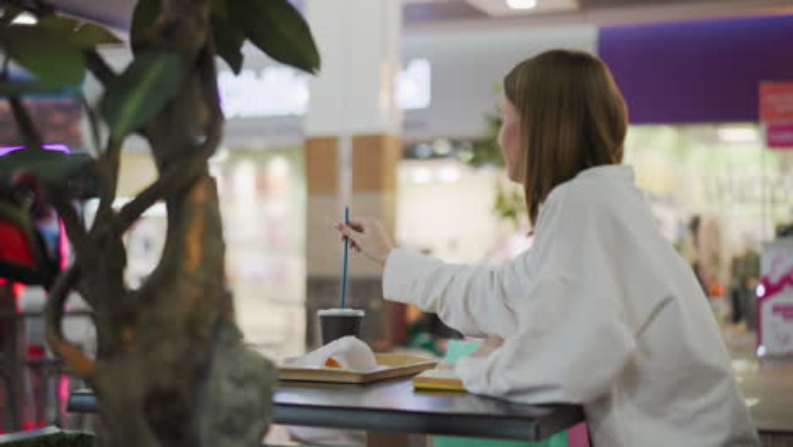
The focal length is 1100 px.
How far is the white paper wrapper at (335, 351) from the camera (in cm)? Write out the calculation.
Opposite edges: (286, 360), (379, 366)
Real span: about 15.4 cm
Apparent span = sqrt((379 - 286)^2 + (366 - 360)^2) = 93 px
Depth = focal length * real span / apparent span = 1100 * 15.4 / 93 = 182.2 cm
